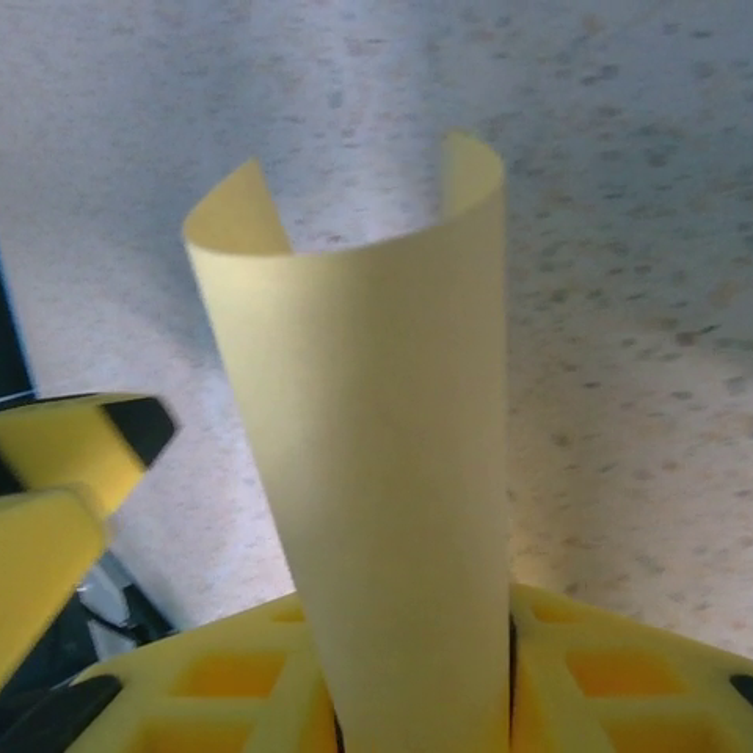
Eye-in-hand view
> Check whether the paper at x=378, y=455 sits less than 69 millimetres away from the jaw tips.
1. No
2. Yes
2.
